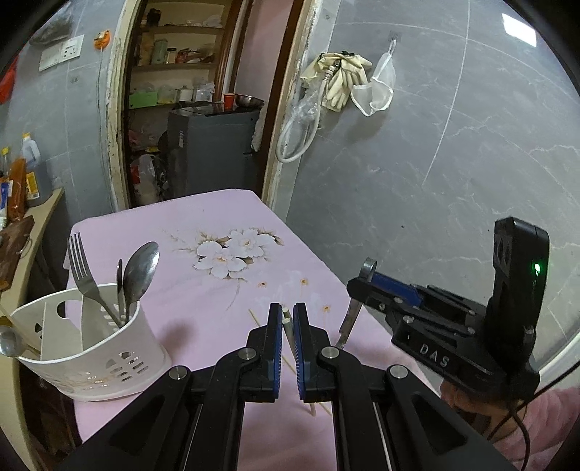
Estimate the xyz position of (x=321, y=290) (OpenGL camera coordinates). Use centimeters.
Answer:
(6.0, -6.5, -37.5)

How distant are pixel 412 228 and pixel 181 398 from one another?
0.78m

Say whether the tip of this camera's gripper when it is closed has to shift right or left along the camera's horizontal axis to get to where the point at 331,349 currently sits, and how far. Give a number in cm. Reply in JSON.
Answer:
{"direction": "right", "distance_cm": 1.7}

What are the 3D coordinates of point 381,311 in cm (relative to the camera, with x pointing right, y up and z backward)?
(7.1, -4.4, -15.2)

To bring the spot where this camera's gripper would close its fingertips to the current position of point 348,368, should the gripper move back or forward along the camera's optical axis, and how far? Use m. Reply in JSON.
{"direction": "back", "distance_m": 0.065}

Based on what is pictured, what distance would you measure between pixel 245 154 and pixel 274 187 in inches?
15.24

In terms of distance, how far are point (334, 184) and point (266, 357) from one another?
0.92m

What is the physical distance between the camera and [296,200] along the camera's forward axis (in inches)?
45.22

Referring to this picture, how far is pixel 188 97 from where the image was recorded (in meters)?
1.43

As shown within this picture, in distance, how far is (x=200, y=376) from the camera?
0.07 metres

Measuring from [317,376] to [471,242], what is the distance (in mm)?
695

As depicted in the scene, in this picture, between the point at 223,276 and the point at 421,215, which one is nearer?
the point at 223,276

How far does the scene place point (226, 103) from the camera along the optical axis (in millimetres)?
1085

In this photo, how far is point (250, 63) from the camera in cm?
119.2

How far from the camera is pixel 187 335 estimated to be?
267 millimetres

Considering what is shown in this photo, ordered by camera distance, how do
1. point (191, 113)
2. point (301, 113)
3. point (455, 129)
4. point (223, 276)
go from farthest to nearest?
point (191, 113), point (301, 113), point (455, 129), point (223, 276)

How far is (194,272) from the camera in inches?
13.91

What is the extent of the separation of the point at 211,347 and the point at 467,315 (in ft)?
0.95

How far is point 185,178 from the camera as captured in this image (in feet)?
3.73

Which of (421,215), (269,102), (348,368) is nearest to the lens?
(348,368)

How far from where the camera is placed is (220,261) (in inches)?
15.34

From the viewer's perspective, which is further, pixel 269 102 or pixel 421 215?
pixel 269 102

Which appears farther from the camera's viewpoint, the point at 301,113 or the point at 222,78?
the point at 222,78

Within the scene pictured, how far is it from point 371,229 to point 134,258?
802 mm

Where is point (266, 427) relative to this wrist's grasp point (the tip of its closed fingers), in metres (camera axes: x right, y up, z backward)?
(-0.022, -0.163, -0.066)

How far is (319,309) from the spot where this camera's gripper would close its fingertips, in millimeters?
227

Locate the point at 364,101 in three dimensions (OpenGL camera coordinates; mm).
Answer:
(258, 497, -580)
